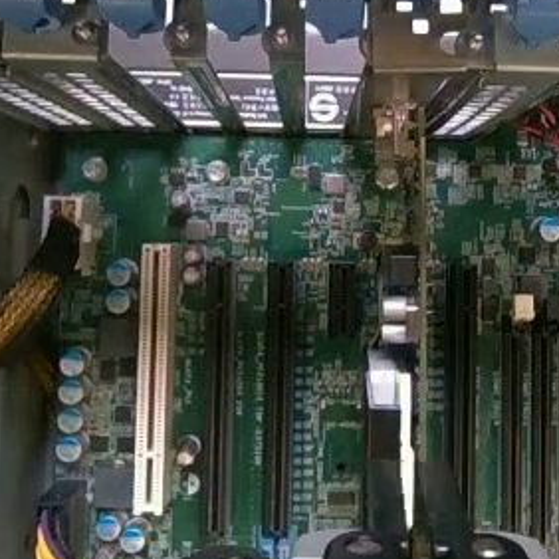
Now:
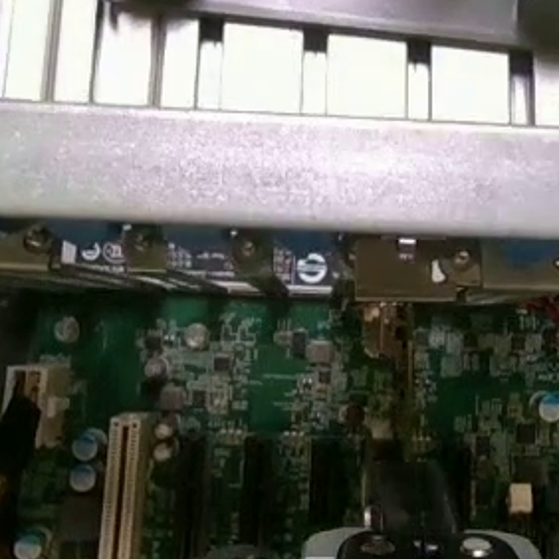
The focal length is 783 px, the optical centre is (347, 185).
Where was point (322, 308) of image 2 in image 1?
[335, 143]
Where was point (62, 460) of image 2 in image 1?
[96, 289]
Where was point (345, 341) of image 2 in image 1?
[358, 174]
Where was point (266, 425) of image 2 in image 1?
[286, 252]
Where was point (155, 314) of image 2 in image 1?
[177, 153]
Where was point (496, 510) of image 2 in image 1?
[501, 324]
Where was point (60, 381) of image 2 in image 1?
[92, 214]
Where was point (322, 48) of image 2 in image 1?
out of view
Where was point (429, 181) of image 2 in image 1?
out of view
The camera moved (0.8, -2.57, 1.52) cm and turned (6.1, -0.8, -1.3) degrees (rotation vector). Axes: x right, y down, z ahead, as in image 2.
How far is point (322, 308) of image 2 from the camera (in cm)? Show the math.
Match in image 1: (335, 143)
Lens distortion: small
Corrected for the turn = (335, 143) rotated by (-6.1, 0.8, 1.3) degrees = (346, 226)
Shift in y = 226 - 308 = -82 px
Pixels from centre = 226 - 185 = 41 px
Depth = (focal length × move down - pixels from centre × move ahead) / shift = (783 × (-2.57) - 41 × 1.52) / (-82) = (-2012.31 - 62.32) / (-82) = -2074.63 / (-82) = 25.3 cm
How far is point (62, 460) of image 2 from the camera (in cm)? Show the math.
Match in image 1: (96, 289)
Lens distortion: small
Corrected for the turn = (96, 289) rotated by (-6.1, 0.8, 1.3) degrees = (100, 369)
Shift in y = 369 - 460 = -91 px
Pixels from centre = 369 - 185 = 184 px
Depth = (focal length × move down - pixels from centre × move ahead) / shift = (783 × (-2.57) - 184 × 1.52) / (-91) = (-2012.31 - 279.68) / (-91) = -2291.99 / (-91) = 25.2 cm
